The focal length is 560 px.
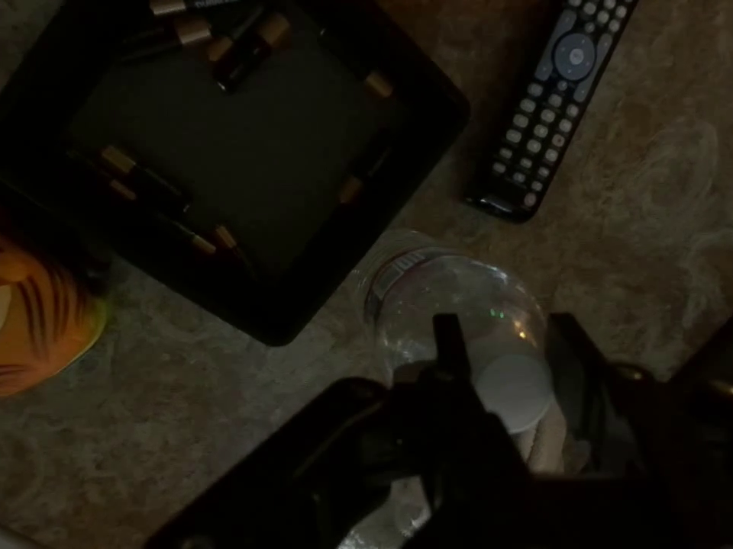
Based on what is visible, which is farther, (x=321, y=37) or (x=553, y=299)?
(x=553, y=299)

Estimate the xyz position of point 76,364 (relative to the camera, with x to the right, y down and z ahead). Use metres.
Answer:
(-0.169, 0.053, 0.341)

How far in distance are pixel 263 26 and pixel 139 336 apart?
0.190 meters

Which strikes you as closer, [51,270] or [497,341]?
[497,341]

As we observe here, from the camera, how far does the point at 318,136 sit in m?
0.321

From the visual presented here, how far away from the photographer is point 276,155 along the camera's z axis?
0.320 meters

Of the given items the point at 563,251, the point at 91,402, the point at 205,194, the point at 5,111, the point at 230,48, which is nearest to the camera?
the point at 5,111

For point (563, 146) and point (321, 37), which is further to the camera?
point (563, 146)

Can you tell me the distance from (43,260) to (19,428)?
0.432ft

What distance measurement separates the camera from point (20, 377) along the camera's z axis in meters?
0.289

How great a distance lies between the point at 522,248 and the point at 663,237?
0.360 ft

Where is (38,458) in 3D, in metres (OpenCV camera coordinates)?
(-0.198, 0.112, 0.355)

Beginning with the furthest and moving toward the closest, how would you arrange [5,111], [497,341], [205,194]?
1. [205,194]
2. [5,111]
3. [497,341]

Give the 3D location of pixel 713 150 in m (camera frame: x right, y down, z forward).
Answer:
(0.242, -0.087, 0.376)

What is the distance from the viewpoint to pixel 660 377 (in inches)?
16.63

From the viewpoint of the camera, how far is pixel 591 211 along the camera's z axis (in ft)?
1.220

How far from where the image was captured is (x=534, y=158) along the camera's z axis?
326mm

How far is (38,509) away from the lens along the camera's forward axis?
1.197ft

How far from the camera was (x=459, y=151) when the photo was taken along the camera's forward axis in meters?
0.344

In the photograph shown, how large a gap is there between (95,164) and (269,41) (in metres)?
0.109

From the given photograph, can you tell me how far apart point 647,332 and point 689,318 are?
0.036m

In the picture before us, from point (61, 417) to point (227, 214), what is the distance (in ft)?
0.526

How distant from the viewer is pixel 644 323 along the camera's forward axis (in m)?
0.406
